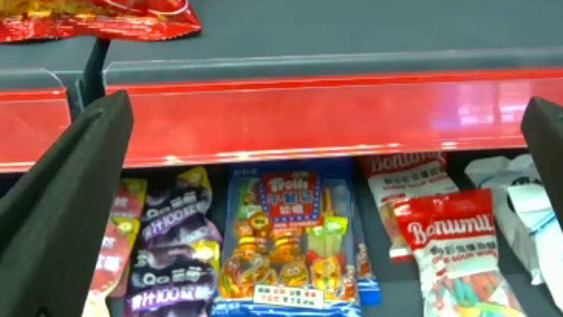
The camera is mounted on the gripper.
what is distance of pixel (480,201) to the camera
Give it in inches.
25.0in
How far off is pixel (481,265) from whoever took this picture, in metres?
0.592m
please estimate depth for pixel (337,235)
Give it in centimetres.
61.0cm
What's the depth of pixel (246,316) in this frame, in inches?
21.9in
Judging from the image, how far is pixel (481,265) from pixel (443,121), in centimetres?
40.8cm
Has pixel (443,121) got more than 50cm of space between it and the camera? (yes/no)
no
